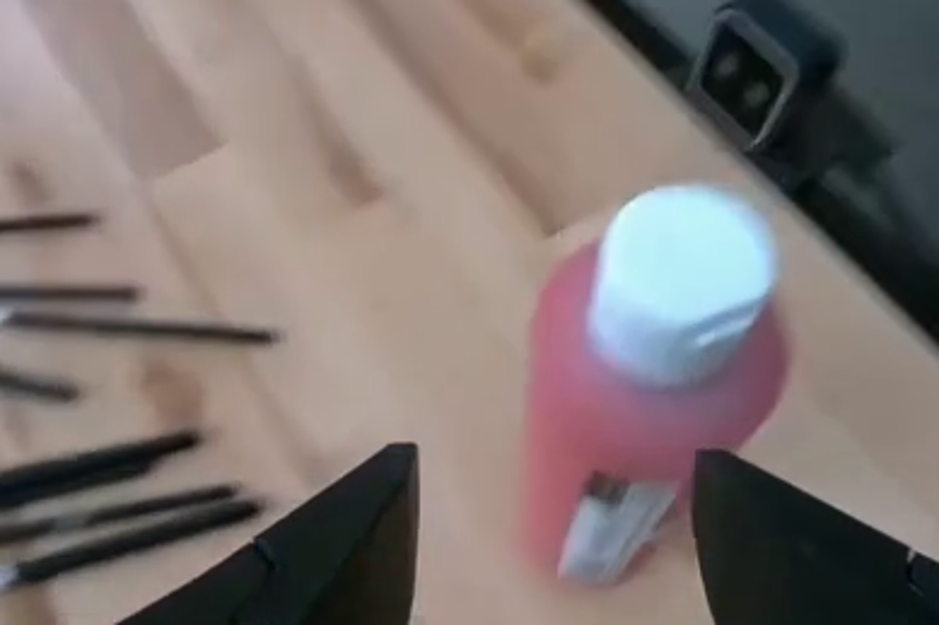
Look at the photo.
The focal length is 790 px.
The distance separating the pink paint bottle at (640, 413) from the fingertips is 4 centimetres.
